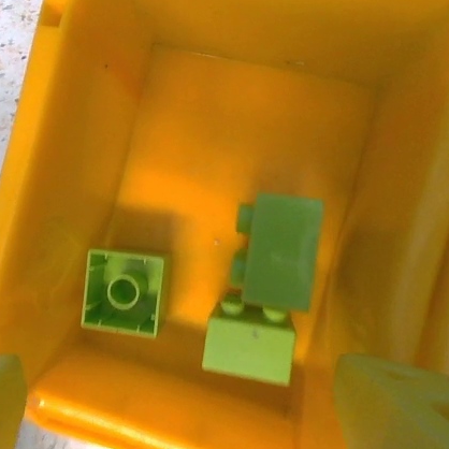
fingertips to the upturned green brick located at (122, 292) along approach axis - 7cm
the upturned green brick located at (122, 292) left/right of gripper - left
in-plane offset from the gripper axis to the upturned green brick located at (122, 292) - left 2cm; down 3cm
